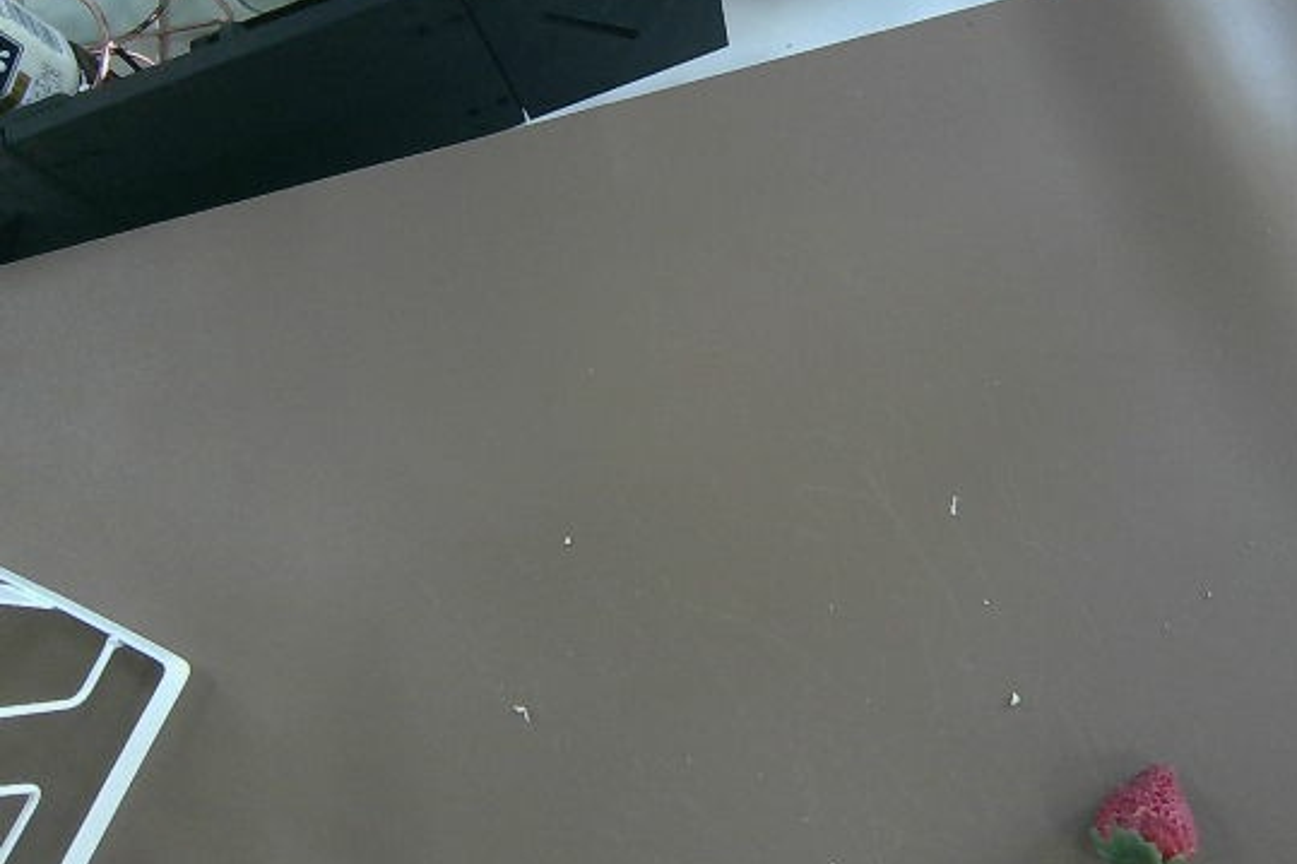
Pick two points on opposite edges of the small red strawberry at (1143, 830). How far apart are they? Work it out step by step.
Actual span ~ 3.2 cm
Opposite edges: (1099, 850), (1189, 811)
Span in pixels = sqrt((1189 - 1099)**2 + (850 - 811)**2) = 98 px
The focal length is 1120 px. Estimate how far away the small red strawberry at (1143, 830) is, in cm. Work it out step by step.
Depth = focal length * actual span / span in pixels = 1120 * 3.2 / 98 = 36.6 cm
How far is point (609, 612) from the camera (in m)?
0.414
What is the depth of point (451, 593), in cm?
42.0
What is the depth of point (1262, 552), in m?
0.408
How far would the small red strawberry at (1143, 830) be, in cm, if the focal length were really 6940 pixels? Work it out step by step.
Depth = focal length * actual span / span in pixels = 6940 * 3.2 / 98 = 226.6 cm
